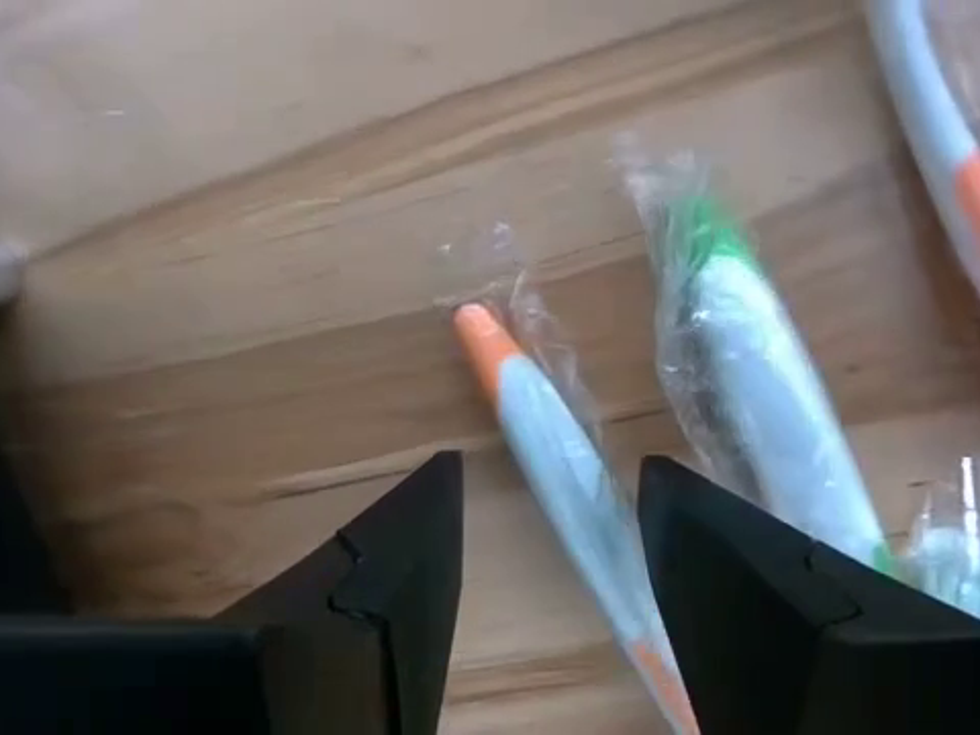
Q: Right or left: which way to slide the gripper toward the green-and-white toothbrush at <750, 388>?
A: right
